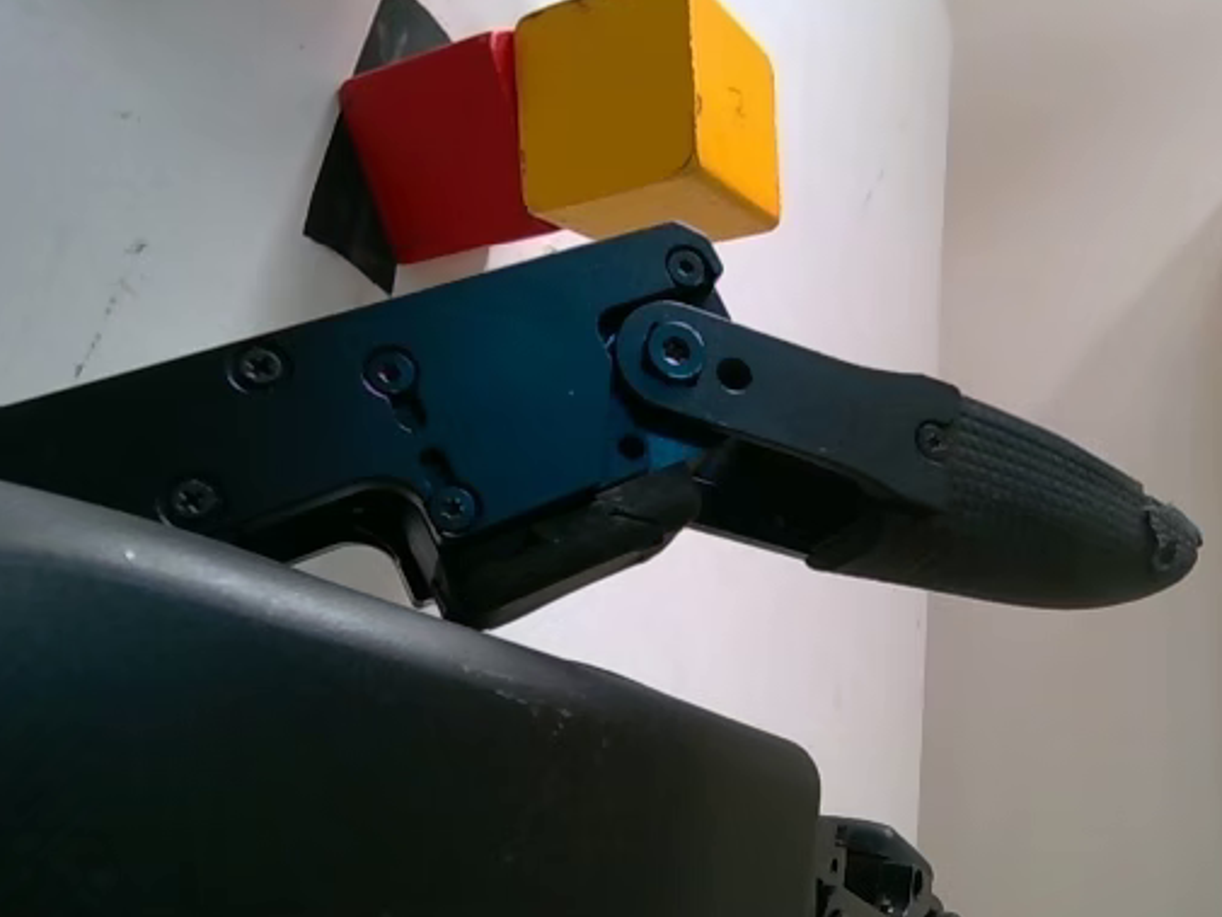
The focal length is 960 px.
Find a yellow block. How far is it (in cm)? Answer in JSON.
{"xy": [642, 85], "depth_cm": 19.9}
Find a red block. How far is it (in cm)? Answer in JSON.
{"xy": [434, 117], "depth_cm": 22.0}
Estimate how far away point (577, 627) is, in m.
0.30
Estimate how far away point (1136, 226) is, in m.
0.67
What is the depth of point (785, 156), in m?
0.47
